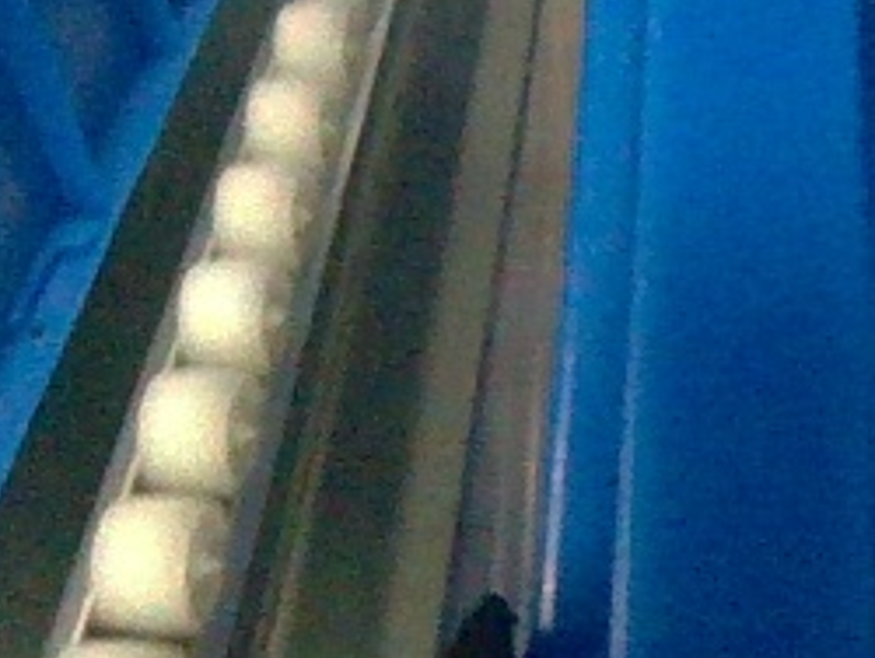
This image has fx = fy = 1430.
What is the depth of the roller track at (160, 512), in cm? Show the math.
True size ≈ 3.4 cm
Edge pixels: (101, 493), (251, 542)
Size in the image = √((251 − 101)² + (542 − 493)²) = 158 px
Distance = focal length × true size ÷ size in the image = 1430 × 3.4 ÷ 158 = 30.8 cm
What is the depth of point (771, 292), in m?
0.085
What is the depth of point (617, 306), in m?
0.091
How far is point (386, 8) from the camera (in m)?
0.449
